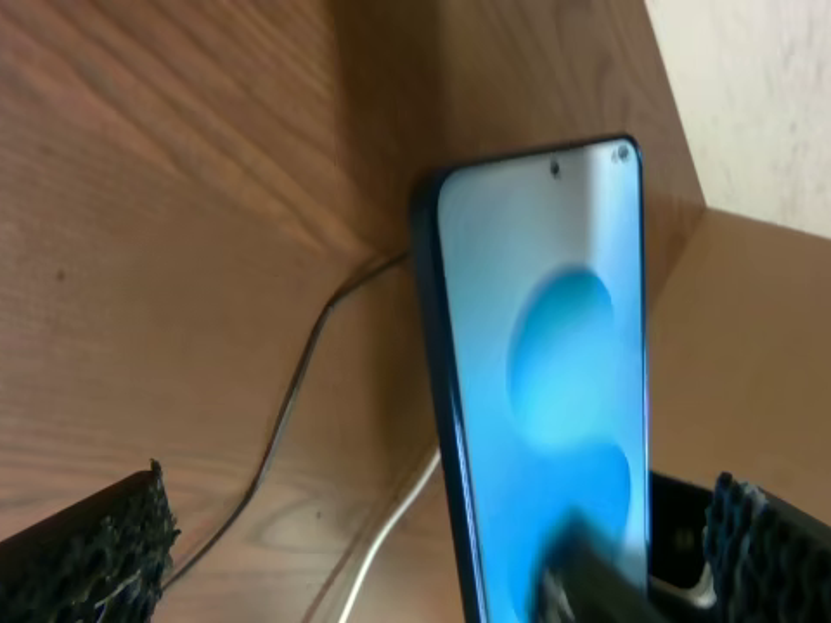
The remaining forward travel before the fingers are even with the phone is 1.7 inches.
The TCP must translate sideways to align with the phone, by 0.7 inches right.
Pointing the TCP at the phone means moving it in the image up.
